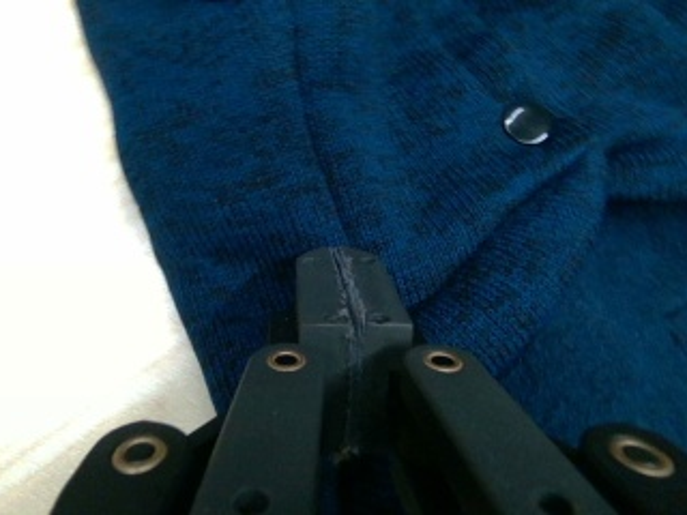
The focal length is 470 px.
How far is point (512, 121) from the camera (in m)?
0.11
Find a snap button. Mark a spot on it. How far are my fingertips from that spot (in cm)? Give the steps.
Where the fingertips would meet: at (333, 288), depth ≈ 11.4 cm
Snap button: at (529, 127), depth ≈ 11.3 cm
Forward = object depth − fingertip depth = 11.3 − 11.4 = -0.1 cm
Right of the fingertips ≈ 4.8 cm
Down from the fingertips ≈ -3.9 cm
Distance = √(forward² + right² + down²) = √((-0.1)² + 4.8² + (-3.9)²) = 6.2 cm
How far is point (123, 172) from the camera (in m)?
0.12
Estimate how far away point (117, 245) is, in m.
0.12
